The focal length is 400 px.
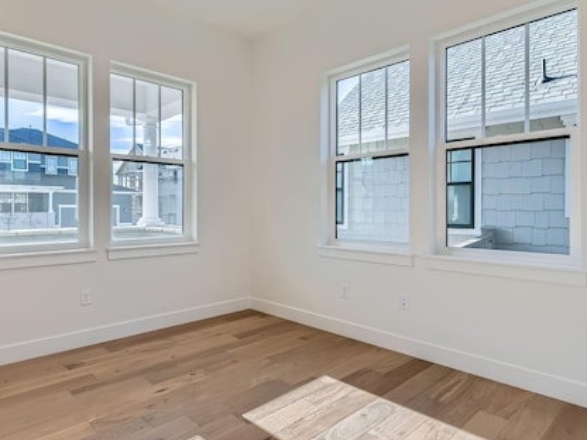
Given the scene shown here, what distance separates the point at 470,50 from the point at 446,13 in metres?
0.32

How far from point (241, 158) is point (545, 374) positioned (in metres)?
3.15

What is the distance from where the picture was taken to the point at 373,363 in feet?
9.95

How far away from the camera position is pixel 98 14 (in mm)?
3155

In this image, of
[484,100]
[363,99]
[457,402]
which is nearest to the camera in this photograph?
[457,402]

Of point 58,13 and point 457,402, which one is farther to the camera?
point 58,13

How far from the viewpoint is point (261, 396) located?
8.04 feet

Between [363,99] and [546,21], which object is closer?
[546,21]

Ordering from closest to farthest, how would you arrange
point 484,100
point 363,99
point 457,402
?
point 457,402 < point 484,100 < point 363,99

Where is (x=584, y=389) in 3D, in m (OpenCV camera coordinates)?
(1.64, 0.96, 2.47)

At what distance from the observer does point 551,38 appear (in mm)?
2653

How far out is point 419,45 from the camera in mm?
3098

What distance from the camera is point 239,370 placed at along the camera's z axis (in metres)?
2.84

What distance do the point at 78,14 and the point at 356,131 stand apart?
2.55 metres

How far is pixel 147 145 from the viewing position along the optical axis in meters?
3.65

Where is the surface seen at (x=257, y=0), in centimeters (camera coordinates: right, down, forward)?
(-34, -199, 354)

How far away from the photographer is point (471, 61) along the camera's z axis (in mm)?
2973

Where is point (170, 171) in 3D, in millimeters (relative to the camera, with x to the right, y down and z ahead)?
(-1235, -486, 3851)

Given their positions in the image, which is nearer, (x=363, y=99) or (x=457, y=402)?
(x=457, y=402)

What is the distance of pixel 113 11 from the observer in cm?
325

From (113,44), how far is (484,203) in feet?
10.6

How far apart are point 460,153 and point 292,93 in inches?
68.5

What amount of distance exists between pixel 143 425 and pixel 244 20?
3.59 meters
